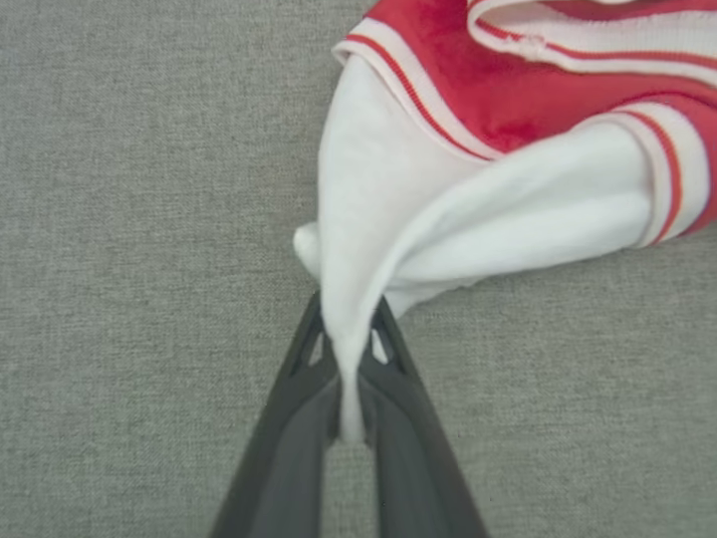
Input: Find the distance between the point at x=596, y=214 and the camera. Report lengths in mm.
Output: Roughly 125 millimetres.
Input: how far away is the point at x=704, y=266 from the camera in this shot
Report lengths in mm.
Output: Roughly 159 millimetres.
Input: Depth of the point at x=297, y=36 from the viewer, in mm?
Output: Roughly 172 millimetres.
